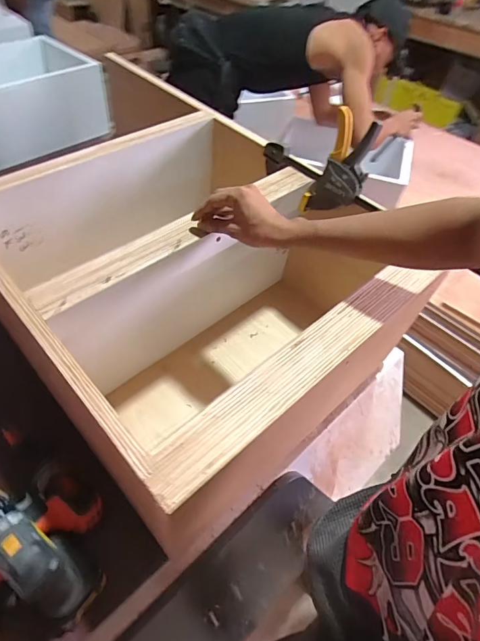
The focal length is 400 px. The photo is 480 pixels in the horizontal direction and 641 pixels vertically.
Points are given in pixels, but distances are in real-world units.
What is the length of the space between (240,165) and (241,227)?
0.36m

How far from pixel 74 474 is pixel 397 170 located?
154.2cm

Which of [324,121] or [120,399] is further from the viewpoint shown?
[324,121]

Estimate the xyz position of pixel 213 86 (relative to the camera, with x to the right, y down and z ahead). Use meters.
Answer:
(-0.083, -0.717, 1.228)

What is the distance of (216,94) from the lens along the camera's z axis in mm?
1269

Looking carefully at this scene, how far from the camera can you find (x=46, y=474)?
590mm

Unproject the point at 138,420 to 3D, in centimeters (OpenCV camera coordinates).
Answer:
(-18.5, 17.9, 70.1)

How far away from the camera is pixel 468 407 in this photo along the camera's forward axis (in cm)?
32.7

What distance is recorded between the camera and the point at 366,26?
4.062 feet

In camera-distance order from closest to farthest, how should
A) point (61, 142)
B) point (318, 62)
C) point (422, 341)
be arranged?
point (318, 62) → point (422, 341) → point (61, 142)

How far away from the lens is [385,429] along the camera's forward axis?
1046mm

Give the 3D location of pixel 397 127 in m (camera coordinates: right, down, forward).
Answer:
(0.547, -0.675, 1.445)

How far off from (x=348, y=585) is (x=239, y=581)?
396mm

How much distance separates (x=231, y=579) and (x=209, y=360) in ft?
1.33

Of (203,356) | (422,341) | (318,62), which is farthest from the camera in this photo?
(422,341)

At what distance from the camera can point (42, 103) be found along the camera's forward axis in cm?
133.1

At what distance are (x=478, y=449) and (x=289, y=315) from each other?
2.376 ft

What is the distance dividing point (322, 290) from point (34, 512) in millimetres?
744

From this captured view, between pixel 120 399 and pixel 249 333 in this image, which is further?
pixel 249 333

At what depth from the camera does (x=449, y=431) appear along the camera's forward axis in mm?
353

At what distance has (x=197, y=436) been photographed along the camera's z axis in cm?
41.0

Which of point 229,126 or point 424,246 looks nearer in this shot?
point 424,246

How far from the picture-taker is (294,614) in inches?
44.36
